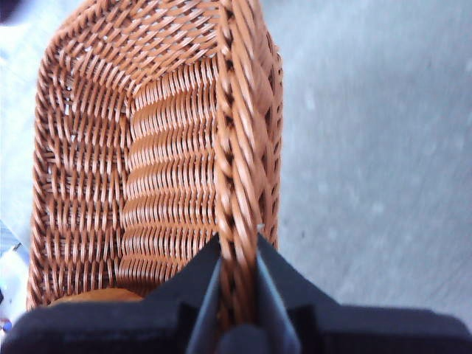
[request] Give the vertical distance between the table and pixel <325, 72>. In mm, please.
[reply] ~0 mm
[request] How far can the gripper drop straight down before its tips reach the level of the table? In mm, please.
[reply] ~246 mm
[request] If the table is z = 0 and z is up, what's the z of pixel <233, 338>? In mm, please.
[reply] ~293 mm
